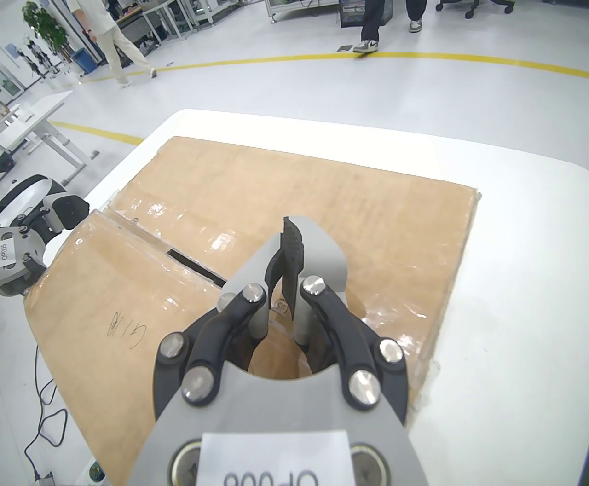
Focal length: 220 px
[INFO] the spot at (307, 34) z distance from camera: 222 centimeters
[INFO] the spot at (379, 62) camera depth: 160 centimeters
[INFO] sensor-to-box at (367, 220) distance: 13 centimeters
